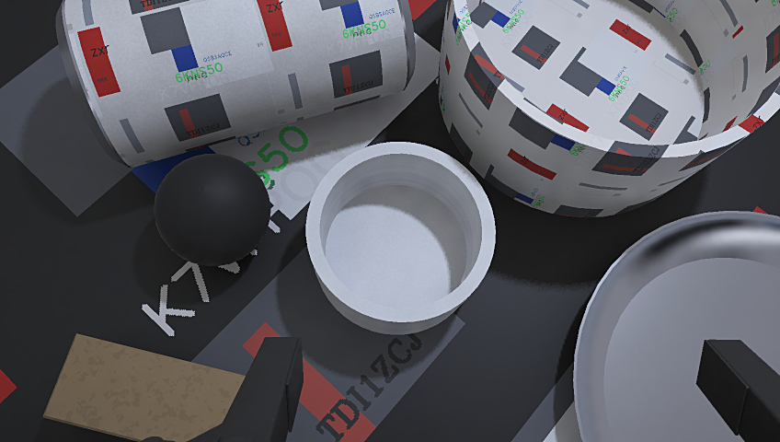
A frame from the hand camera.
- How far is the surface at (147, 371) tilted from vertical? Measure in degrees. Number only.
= 90
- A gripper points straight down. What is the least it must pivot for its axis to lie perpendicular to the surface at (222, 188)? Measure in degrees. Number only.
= 22
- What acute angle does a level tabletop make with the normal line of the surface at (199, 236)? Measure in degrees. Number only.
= 42
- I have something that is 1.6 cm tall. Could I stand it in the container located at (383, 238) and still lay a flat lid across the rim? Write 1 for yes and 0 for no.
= 1
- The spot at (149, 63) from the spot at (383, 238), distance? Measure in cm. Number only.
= 10.9
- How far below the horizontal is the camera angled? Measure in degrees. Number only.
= 70
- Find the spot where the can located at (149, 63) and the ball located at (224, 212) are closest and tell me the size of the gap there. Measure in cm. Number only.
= 0.5
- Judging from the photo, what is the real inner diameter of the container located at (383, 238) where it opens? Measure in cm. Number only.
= 5.9
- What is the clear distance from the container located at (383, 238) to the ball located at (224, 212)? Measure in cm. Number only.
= 1.6
